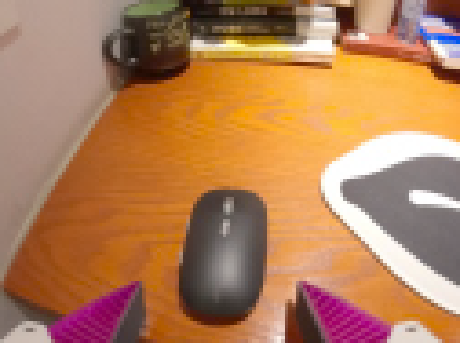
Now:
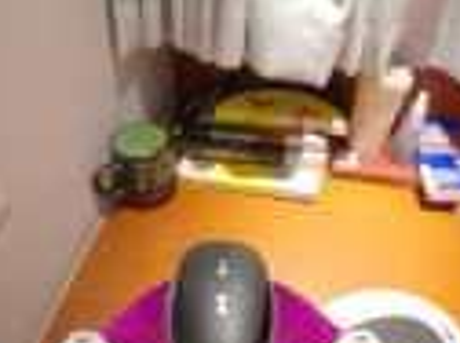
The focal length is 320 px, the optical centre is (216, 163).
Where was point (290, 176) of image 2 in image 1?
[303, 43]
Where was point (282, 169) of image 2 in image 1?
[295, 38]
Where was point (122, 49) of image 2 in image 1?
out of view
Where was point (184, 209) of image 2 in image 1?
[199, 77]
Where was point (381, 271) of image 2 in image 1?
[413, 119]
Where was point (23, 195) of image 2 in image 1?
[35, 25]
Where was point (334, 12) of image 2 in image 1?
out of view
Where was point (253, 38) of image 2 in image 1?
out of view
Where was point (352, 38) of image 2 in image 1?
out of view
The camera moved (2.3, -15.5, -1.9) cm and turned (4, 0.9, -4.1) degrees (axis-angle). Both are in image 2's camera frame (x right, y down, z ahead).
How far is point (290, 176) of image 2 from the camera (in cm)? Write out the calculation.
Match in image 1: (303, 43)
Lens distortion: too large to triangulate
Estimated depth ≈ 46.4 cm
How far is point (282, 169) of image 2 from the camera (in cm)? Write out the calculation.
Match in image 1: (295, 38)
Lens distortion: too large to triangulate
Estimated depth ≈ 47.4 cm
